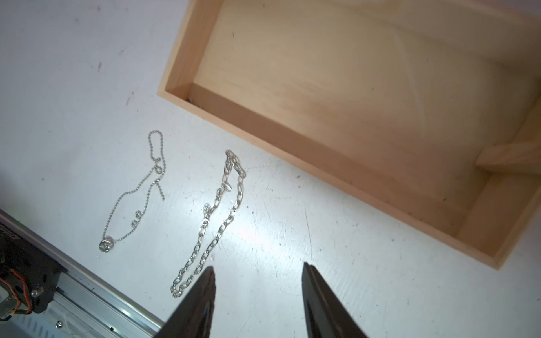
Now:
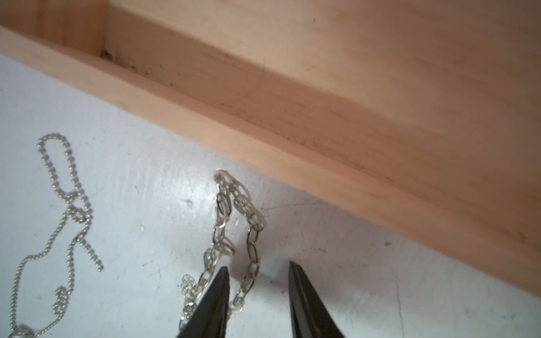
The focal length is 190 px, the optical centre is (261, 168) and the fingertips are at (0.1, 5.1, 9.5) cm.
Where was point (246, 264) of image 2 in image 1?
[236, 195]
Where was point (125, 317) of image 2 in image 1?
[170, 229]
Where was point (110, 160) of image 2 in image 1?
[179, 143]
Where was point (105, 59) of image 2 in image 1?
[187, 101]
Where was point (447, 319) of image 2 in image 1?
[328, 227]
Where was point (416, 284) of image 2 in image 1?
[313, 208]
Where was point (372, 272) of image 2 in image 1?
[293, 201]
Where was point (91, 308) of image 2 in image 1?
[152, 224]
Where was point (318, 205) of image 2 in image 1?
[269, 167]
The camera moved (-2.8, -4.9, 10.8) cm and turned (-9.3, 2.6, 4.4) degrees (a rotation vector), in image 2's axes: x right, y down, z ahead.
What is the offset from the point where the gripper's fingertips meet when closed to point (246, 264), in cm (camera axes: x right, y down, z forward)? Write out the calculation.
Match in image 1: (236, 195)
Lens distortion: small
Without the rotation = (236, 195) rotated by (9.3, -2.6, -4.4) degrees = (228, 166)
Shift in y = 166 - 264 = -98 px
Pixels from centre = 166 - 168 = -2 px
Depth = (focal length · move down - pixels from centre · move ahead) / shift = (190 · (-4.9) - (-2) · 10.8) / (-98) = (-931 - (-21.6)) / (-98) = -909.4 / (-98) = 9.3 cm
Right of the camera ≈ -0.7 cm
Down from the camera ≈ 4.4 cm
From the fingertips = (right, down, depth) - fingertips = (-0.7, 4.4, 9.3) - (0.1, 5.1, 9.5) = (-0.8, -0.7, -0.2) cm
Is that point where the fingertips would close? yes
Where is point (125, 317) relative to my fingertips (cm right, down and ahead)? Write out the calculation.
Match in image 1: (170, 229)
Lens distortion: small
Without the rotation = (170, 229) rotated by (9.3, -2.6, -4.4) degrees = (167, 204)
Shift in y = 204 - 317 = -113 px
Pixels from centre = 204 - 168 = 36 px
Depth = (focal length · move down - pixels from centre · move ahead) / shift = (190 · (-4.9) - 36 · 10.8) / (-113) = (-931 - 388.8) / (-113) = -1319.8 / (-113) = 11.7 cm
Right of the camera ≈ -8.4 cm
Down from the camera ≈ 8.6 cm
From the fingertips = (right, down, depth) - fingertips = (-8.4, 8.6, 11.7) - (0.1, 5.1, 9.5) = (-8.5, 3.5, 2.2) cm
Is that point where the fingertips would close? no
